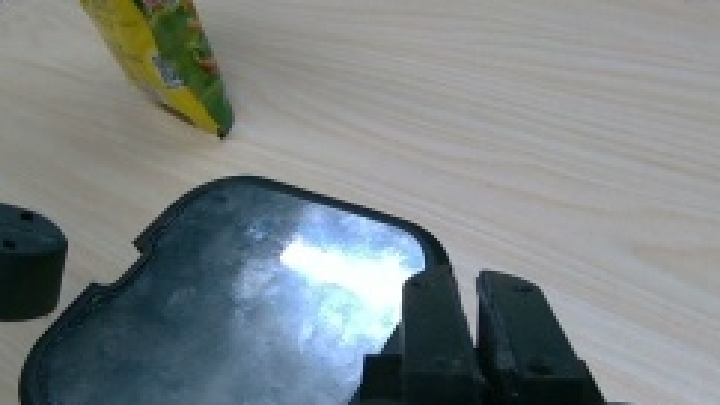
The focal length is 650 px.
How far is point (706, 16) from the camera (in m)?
0.345
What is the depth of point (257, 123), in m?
0.332
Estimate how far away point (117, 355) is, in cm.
12.6
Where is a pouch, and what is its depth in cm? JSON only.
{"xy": [138, 16], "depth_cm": 27.9}
